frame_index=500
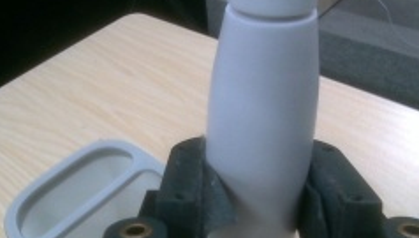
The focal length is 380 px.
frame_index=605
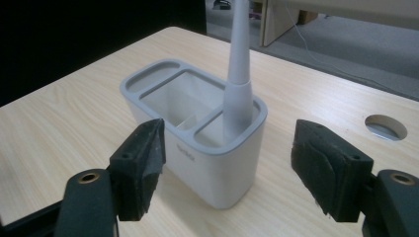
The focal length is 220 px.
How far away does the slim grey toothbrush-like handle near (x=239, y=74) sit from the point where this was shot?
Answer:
142 mm
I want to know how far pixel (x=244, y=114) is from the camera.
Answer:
164 mm
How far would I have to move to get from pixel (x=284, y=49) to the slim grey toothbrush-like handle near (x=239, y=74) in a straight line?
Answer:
1682 mm
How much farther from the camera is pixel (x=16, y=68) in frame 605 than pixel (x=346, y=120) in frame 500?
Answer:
386 mm
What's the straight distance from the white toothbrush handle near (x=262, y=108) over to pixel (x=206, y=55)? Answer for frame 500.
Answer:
395 mm
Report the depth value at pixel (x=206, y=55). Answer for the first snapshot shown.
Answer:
465 mm
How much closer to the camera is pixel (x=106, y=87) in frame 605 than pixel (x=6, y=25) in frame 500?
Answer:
517 mm
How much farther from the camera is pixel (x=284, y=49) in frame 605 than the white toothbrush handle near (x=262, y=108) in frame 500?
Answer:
1566 mm
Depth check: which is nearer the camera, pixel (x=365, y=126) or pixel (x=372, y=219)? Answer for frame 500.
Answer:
pixel (x=372, y=219)
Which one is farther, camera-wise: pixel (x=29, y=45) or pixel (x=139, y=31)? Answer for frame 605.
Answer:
pixel (x=139, y=31)
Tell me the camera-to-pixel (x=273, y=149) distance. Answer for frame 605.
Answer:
285 mm
